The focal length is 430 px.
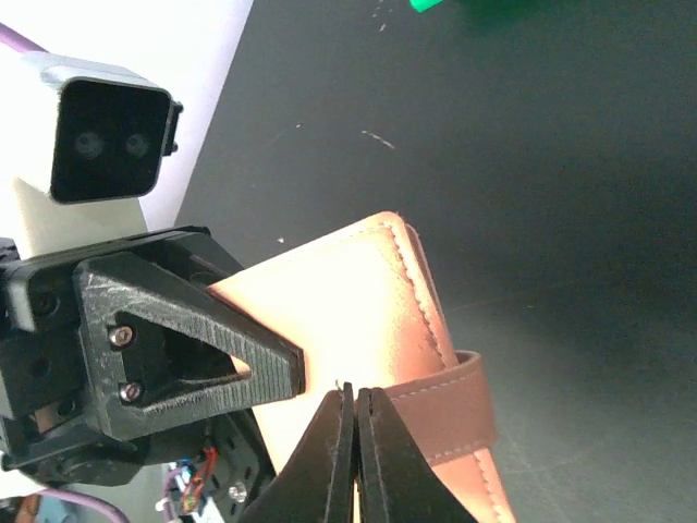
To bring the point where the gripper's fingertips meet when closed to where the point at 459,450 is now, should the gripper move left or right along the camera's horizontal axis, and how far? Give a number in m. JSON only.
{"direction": "right", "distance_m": 0.025}

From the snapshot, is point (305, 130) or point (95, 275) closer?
point (95, 275)

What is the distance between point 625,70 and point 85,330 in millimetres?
269

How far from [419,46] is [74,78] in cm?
26.1

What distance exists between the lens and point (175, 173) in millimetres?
615

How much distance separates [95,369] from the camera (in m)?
0.145

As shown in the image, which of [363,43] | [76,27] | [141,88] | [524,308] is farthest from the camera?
[76,27]

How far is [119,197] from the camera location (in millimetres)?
155

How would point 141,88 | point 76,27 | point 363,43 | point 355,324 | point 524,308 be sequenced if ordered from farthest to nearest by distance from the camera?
point 76,27 → point 363,43 → point 524,308 → point 141,88 → point 355,324

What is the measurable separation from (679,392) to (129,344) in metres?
0.216

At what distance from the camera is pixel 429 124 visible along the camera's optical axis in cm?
29.7

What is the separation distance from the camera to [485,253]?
9.79 inches

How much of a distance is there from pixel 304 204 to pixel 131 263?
24.7cm

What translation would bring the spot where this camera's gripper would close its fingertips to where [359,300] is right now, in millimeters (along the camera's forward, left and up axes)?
(22, -2, 23)

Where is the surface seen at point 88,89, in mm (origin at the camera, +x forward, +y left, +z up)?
(130, 78, 53)

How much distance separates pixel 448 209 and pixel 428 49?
129mm

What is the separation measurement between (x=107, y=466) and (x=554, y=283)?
0.330 m

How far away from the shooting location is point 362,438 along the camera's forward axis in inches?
2.85

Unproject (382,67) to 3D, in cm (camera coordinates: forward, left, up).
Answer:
(34.3, -3.1, 15.8)

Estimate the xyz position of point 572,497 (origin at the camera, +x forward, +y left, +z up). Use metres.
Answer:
(0.194, -0.105, -0.108)

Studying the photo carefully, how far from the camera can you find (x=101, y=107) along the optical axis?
0.443ft

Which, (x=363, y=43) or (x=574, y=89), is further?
(x=363, y=43)

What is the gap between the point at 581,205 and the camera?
216 mm

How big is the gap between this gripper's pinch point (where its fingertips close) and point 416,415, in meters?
0.015

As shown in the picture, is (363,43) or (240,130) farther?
(240,130)

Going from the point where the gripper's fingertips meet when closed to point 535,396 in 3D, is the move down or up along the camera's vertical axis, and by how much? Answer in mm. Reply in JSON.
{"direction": "down", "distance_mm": 34}

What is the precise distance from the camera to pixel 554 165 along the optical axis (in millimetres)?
230
